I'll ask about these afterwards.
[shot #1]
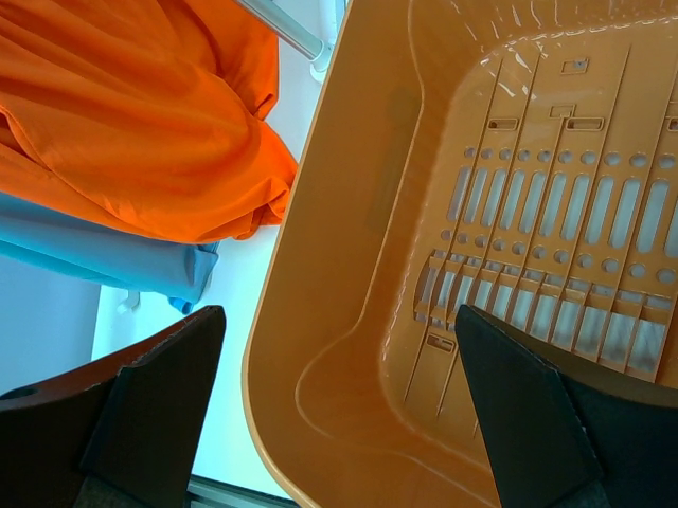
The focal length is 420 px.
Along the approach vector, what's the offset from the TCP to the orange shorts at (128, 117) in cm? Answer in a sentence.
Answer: Counting only the direction the gripper points, the orange shorts at (128, 117) are ahead of the jaw tips by 29.8 centimeters.
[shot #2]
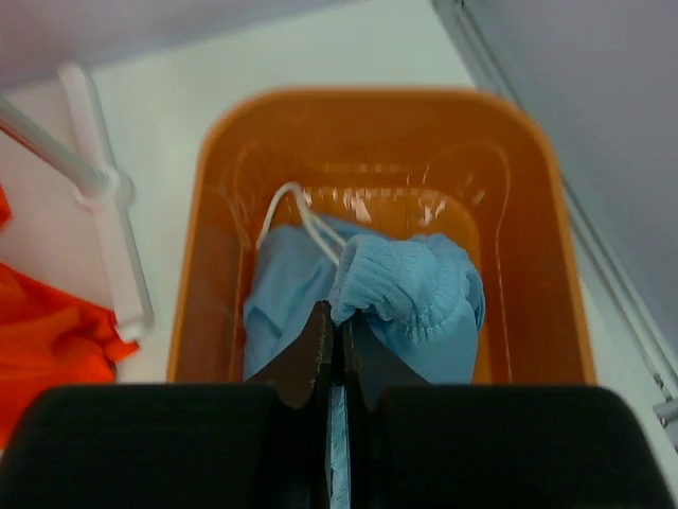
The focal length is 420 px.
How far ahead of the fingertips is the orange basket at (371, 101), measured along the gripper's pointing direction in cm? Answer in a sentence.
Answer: The axial distance from the jaws to the orange basket at (371, 101) is 23.5 centimeters.
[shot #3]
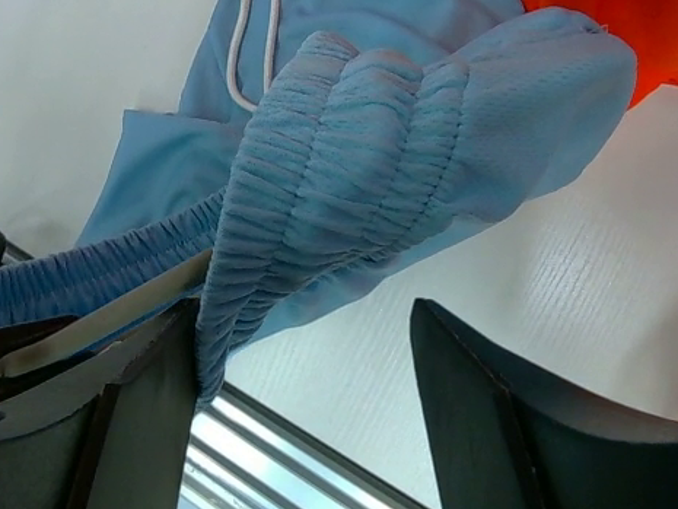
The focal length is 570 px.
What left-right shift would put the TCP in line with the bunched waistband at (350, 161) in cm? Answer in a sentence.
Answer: The off-center distance of the bunched waistband at (350, 161) from the gripper centerline is 1.0 centimeters right.
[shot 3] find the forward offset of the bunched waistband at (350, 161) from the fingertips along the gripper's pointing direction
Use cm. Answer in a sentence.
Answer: Projected onto the approach axis, the distance from the fingertips to the bunched waistband at (350, 161) comes to 0.9 centimeters.
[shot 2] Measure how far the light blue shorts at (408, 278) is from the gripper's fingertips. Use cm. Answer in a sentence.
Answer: The gap from the gripper tips to the light blue shorts at (408, 278) is around 3.4 centimeters.
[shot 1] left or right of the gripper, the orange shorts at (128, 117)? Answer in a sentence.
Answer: Horizontally, the orange shorts at (128, 117) are offset from the gripper to the left.
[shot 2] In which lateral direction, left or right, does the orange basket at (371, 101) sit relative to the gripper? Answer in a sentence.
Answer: Relative to the end effector, the orange basket at (371, 101) falls on the right.
